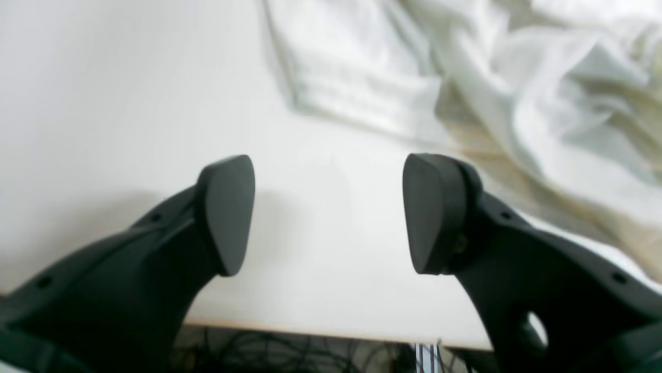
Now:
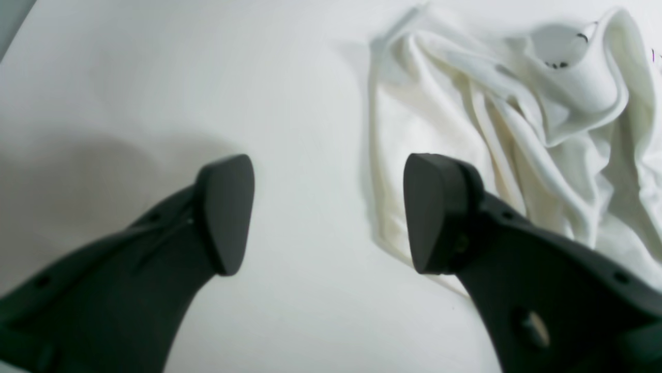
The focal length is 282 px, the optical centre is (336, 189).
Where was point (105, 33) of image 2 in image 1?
out of view
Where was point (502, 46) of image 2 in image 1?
out of view
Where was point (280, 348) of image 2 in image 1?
hidden
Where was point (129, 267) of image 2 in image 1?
on the gripper
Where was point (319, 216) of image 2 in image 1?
[229, 95]
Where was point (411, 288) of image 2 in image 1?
[333, 135]
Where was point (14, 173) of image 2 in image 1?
out of view
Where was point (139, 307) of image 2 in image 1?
on the gripper
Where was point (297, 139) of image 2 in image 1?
[194, 34]
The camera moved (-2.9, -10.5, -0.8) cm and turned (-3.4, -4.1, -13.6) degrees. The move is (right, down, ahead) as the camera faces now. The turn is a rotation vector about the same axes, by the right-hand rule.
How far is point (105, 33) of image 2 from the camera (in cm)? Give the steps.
Same point in image 1: out of view, so can't triangulate
Estimated depth ~ 22.8 cm
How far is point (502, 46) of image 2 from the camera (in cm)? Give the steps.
Same point in image 1: out of view, so can't triangulate
Estimated depth ~ 21.1 cm
